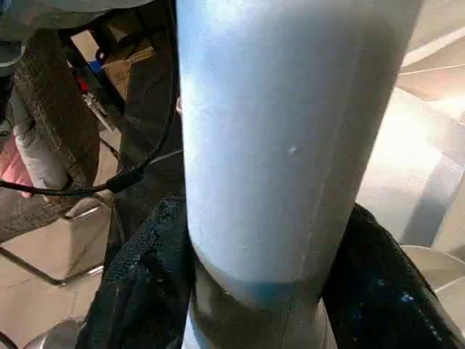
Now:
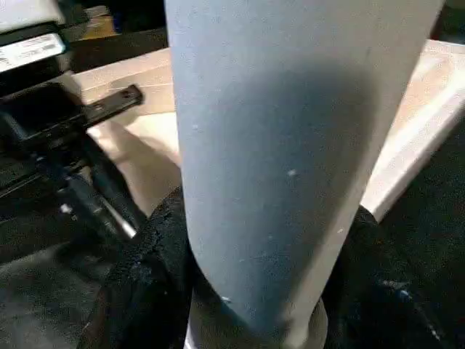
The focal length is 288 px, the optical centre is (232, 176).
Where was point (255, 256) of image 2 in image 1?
moved
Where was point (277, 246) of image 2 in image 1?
moved
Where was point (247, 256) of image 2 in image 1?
moved
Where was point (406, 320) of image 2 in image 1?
on the gripper
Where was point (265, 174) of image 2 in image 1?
moved
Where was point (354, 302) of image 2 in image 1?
on the gripper
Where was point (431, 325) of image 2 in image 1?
on the gripper
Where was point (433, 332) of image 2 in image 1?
on the gripper
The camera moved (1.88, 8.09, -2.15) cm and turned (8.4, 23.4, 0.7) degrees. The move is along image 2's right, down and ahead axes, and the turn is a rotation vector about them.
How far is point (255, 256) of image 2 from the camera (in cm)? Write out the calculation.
Same point in image 1: it moved, so can't triangulate
Estimated depth ~ 6.2 cm
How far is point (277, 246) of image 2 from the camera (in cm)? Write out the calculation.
Same point in image 1: it moved, so can't triangulate
Estimated depth ~ 6.0 cm
